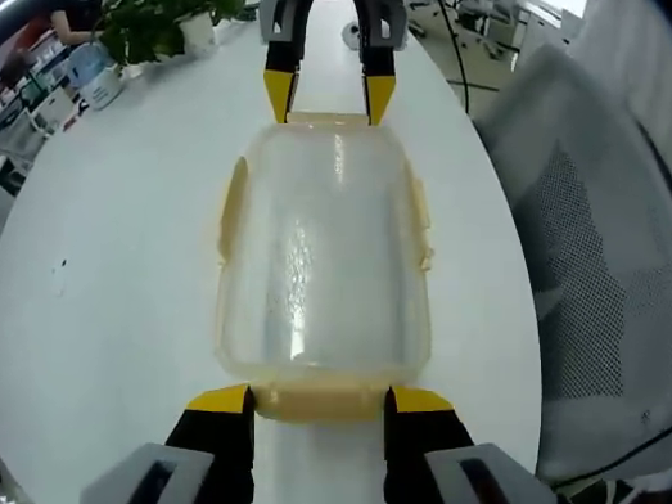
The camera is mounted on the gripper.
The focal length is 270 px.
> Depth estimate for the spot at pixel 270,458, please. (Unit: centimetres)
16.3
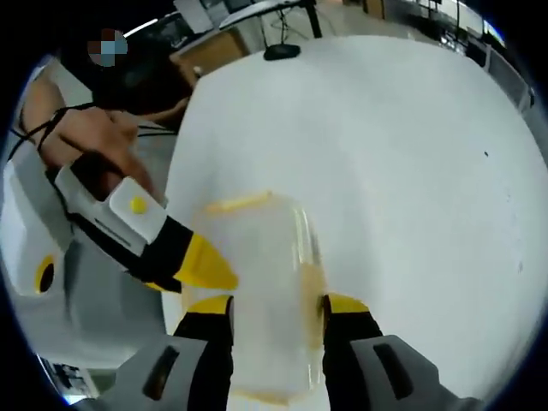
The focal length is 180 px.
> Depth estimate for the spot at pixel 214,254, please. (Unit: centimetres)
9.3
